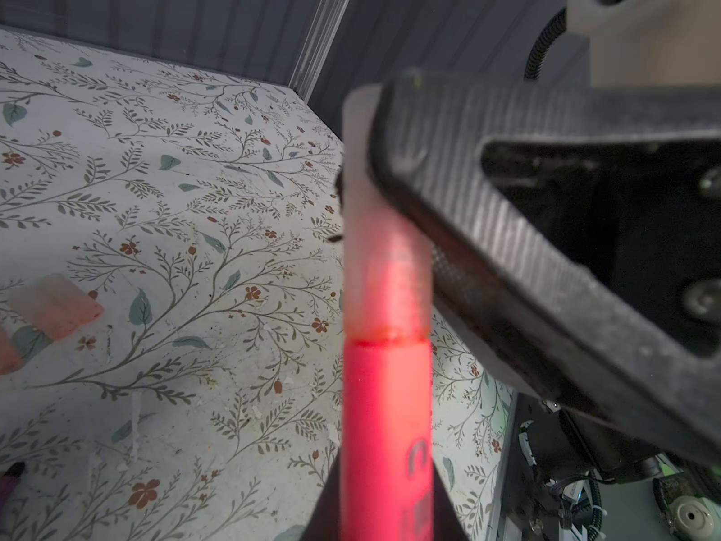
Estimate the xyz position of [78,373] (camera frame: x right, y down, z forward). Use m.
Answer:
(-0.181, 0.062, 0.209)

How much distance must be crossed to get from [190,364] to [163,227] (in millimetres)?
136

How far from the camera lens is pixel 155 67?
1.530 ft

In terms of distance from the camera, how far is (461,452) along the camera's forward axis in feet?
1.066

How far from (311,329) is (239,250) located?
0.112 metres

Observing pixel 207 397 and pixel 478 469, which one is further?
pixel 207 397

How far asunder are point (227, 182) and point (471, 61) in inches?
18.69

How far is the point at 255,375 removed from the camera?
266 mm

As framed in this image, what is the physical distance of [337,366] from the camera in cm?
31.2

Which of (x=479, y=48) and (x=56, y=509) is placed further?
(x=479, y=48)

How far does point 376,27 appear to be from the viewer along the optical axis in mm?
626

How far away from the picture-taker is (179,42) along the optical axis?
0.526 meters

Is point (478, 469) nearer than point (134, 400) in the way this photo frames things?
Yes

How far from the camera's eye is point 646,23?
0.272 ft

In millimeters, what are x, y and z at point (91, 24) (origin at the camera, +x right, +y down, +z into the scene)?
(-363, -313, 440)

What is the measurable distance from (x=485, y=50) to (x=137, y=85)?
0.545 m

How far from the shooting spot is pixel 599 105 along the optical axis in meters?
0.048
